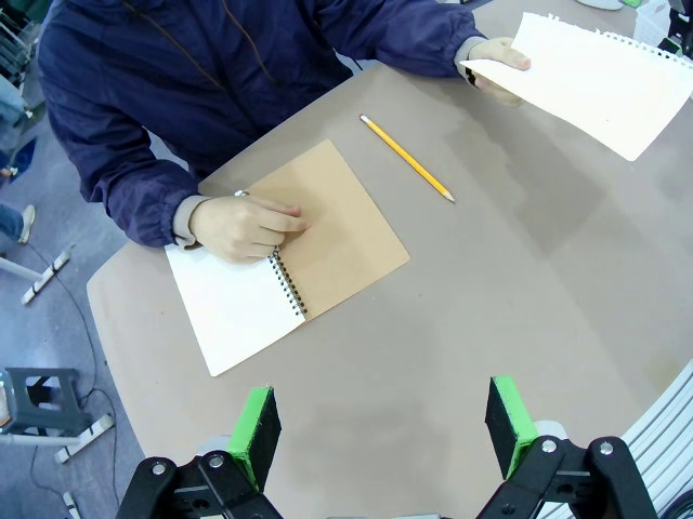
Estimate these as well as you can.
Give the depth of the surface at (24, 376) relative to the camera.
131.4 cm
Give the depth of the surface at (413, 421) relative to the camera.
39.0 cm
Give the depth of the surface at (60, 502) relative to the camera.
140.6 cm
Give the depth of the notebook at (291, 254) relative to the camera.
47.9 cm
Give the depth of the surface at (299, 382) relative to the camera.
43.1 cm
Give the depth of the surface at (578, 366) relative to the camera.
36.2 cm
